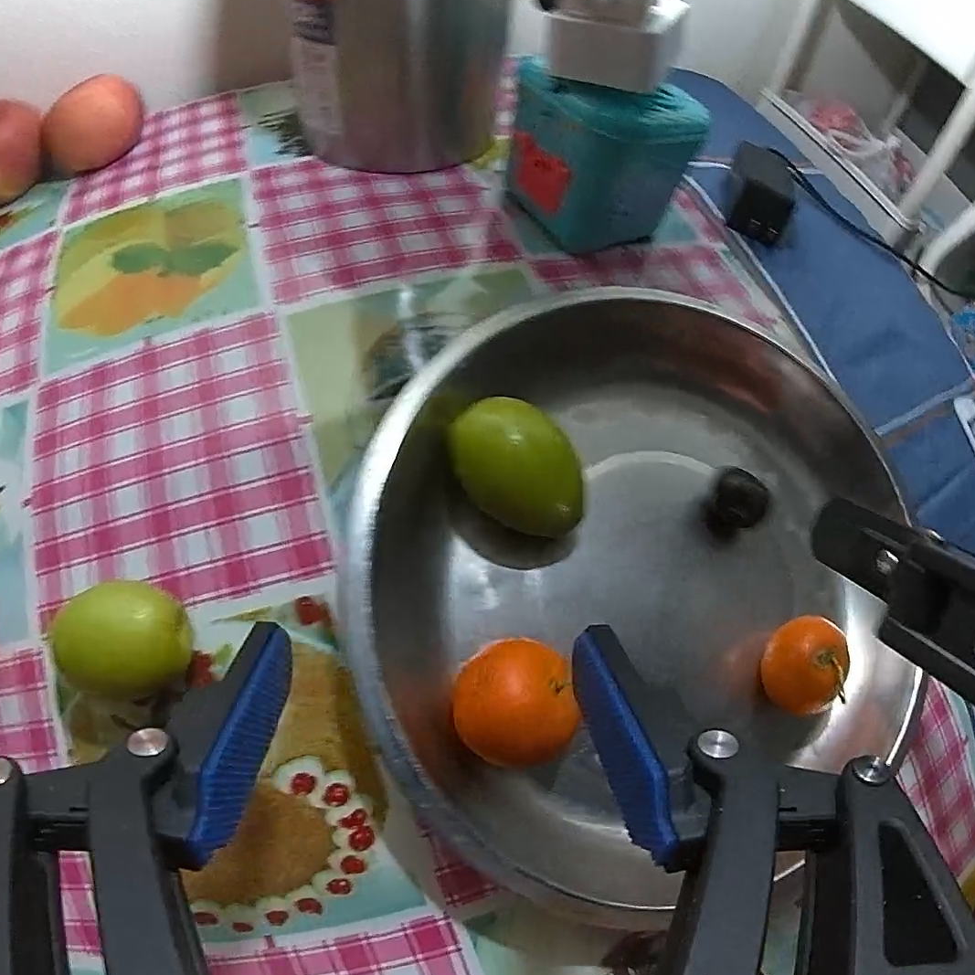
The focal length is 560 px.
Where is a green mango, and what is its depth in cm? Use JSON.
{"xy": [515, 467], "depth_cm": 17.7}
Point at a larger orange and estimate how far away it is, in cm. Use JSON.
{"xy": [515, 714], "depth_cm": 14.4}
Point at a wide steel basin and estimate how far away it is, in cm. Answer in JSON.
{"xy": [865, 424], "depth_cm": 19.2}
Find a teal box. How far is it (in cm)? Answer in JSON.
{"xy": [605, 154], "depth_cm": 20.4}
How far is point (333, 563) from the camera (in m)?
0.194
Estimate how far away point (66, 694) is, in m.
0.167
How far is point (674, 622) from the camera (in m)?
0.190
